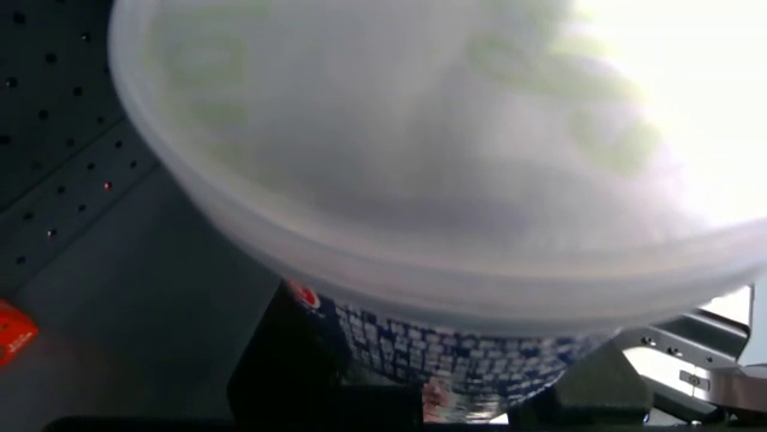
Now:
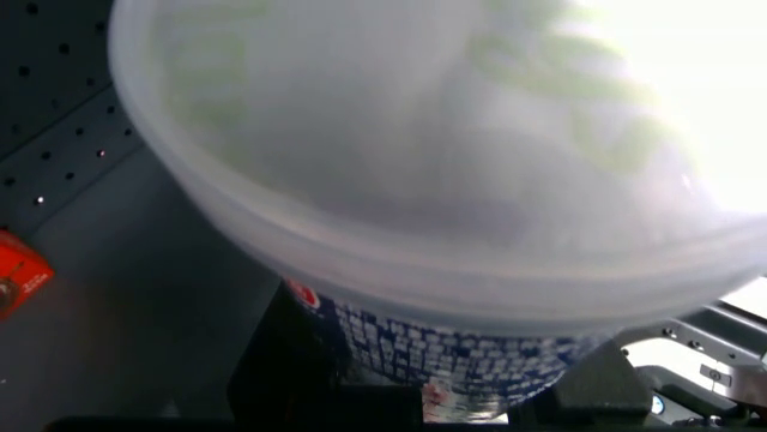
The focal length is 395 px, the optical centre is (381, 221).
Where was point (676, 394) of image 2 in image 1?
[658, 400]
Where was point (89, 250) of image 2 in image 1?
[74, 304]
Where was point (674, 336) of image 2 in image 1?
[653, 344]
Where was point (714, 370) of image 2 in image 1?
[693, 375]
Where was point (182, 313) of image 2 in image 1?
[169, 361]
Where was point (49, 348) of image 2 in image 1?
[35, 407]
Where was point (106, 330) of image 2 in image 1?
[93, 384]
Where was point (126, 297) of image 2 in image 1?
[112, 348]
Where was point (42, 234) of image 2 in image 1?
[26, 292]
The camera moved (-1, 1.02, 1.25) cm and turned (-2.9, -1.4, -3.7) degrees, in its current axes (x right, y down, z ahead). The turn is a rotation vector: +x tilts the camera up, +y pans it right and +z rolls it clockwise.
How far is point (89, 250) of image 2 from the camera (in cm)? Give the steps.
Same point in image 1: (74, 304)
Lens distortion: small
Without the rotation = (74, 304) rotated by (2.9, 1.4, 3.7) degrees = (88, 263)
Disparity in y = 263 - 250 = 13 px
Pixels from centre = 263 - 221 = 42 px
Depth = (focal length * move down - pixels from centre * move ahead) / disparity = (395 * 1.02 - 42 * 1.25) / 13 = (402.9 - 52.5) / 13 = 350.4 / 13 = 27.0 cm
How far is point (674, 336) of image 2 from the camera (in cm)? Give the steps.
Same point in image 1: (653, 344)
Lens distortion: small
Without the rotation = (653, 344) rotated by (2.9, 1.4, 3.7) degrees = (655, 342)
Disparity in x = 655 - 674 = -19 px
Pixels from centre = 655 - 381 = 274 px
Depth = (focal length * move right - pixels from centre * move ahead) / disparity = (395 * (-1) - 274 * 1.25) / (-19) = (-395 - 342.5) / (-19) = -737.5 / (-19) = 38.8 cm
